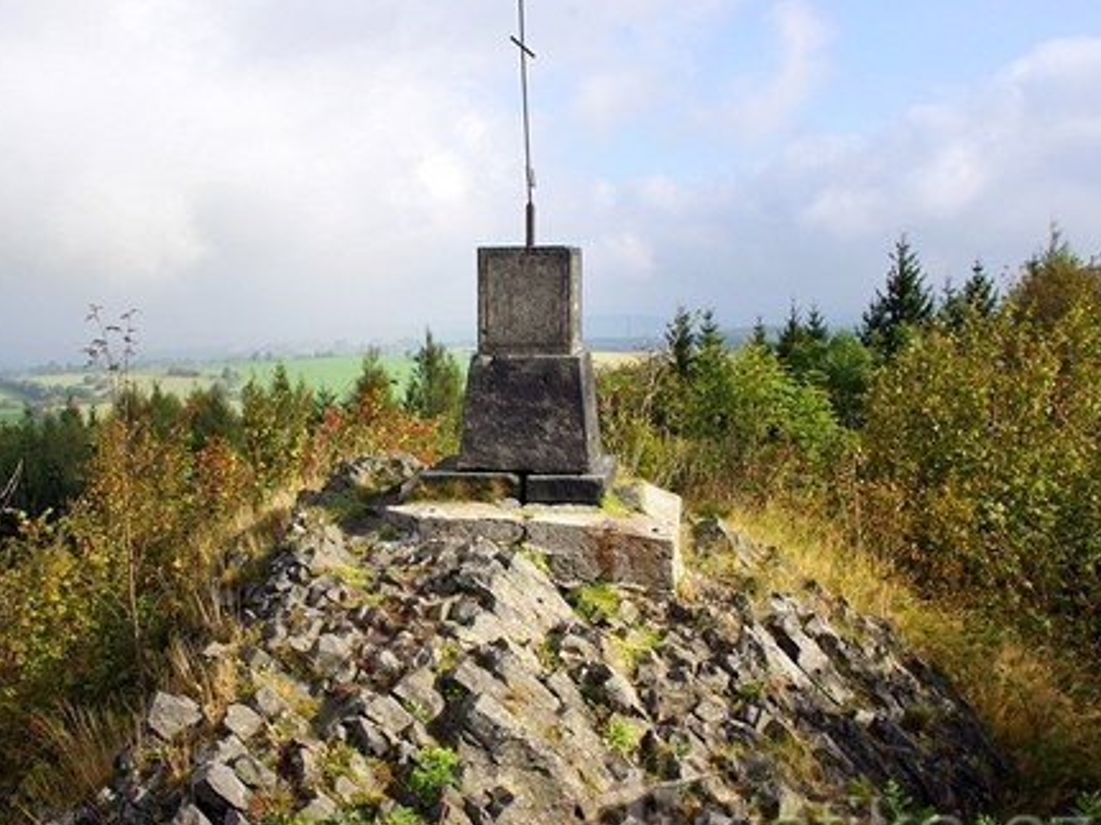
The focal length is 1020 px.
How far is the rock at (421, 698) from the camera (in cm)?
534.0
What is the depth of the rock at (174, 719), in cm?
516.0
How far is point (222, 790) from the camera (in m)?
4.531
